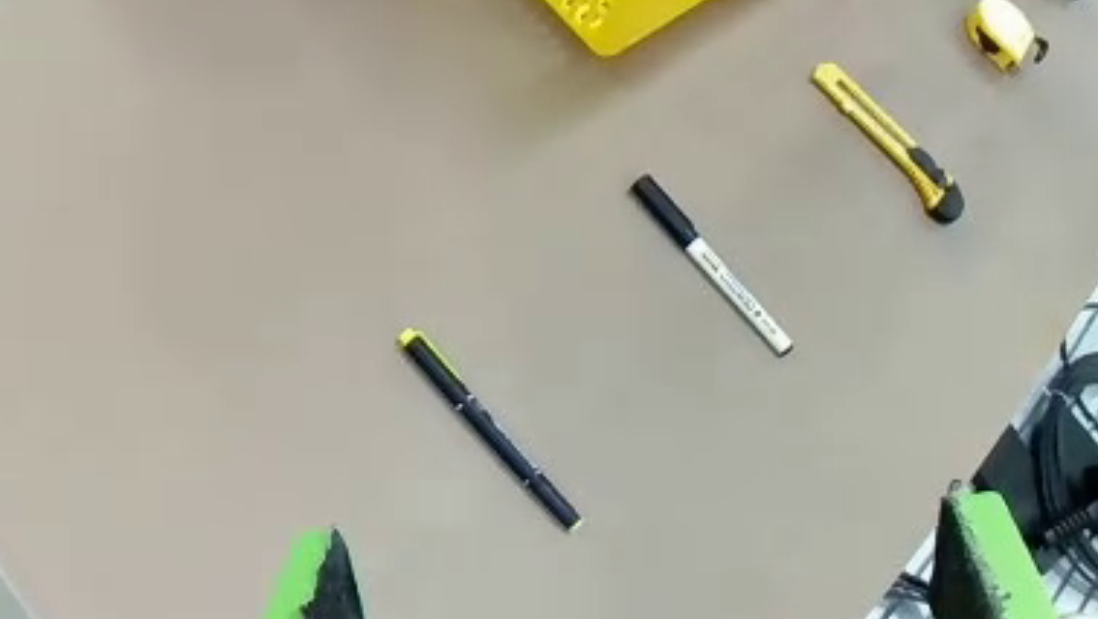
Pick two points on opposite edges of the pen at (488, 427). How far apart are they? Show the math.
Actual size ≈ 13.3 cm
Endpoints: (403, 331), (574, 525)
Size in pixels = √((574 - 403)² + (525 - 331)²) = 259 px
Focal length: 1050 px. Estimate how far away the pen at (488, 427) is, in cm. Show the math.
Depth = focal length · actual size / size in pixels = 1050 · 13.3 / 259 = 53.9 cm
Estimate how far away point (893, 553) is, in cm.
58.1
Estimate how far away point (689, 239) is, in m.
0.625
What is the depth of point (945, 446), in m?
0.630
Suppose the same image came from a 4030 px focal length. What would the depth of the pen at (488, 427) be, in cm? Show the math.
Depth = focal length · actual size / size in pixels = 4030 · 13.3 / 259 = 206.9 cm
